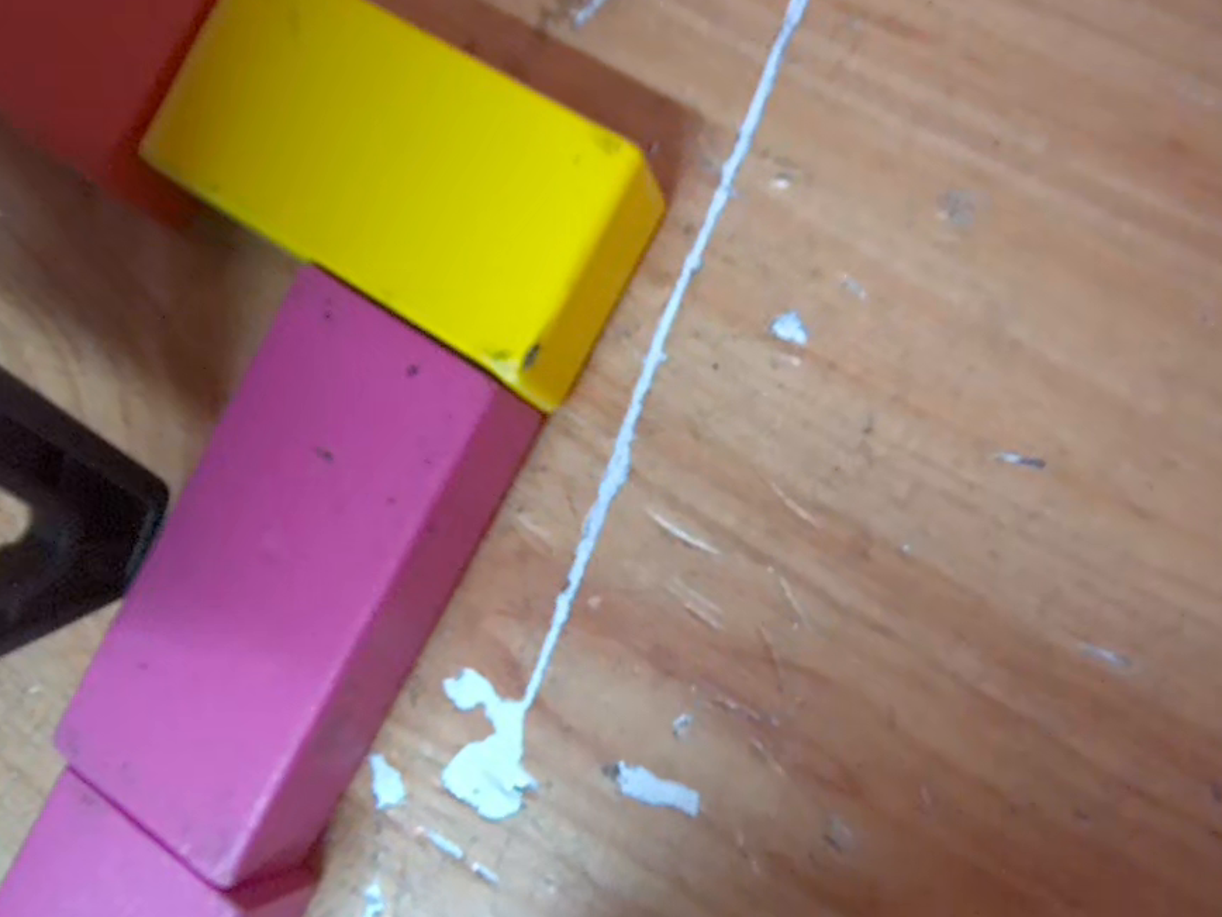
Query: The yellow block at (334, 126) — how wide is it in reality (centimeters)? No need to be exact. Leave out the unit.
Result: 3
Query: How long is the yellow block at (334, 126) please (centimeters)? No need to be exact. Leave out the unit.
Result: 6
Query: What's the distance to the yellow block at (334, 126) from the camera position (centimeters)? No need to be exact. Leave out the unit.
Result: 11
